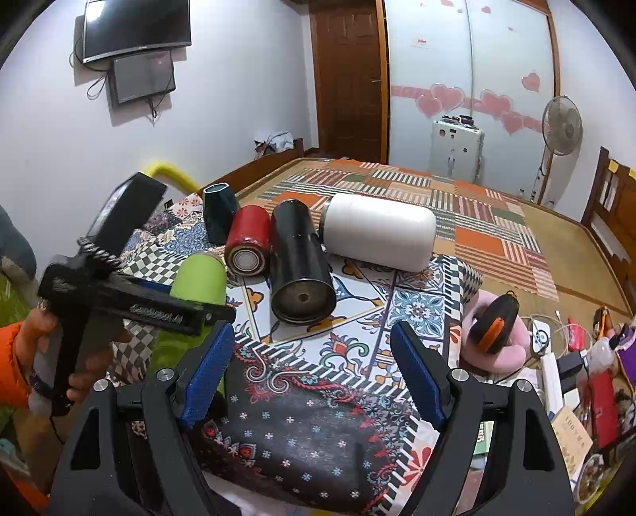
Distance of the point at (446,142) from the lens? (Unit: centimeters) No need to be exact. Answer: about 133 cm
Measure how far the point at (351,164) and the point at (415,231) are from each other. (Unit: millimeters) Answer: about 1157 mm
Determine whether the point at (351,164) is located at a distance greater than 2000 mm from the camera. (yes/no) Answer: no
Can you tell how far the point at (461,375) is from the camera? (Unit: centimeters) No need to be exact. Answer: about 7 cm
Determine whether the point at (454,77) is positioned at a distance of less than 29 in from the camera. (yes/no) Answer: no
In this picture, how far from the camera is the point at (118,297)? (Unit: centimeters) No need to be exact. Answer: about 12 cm
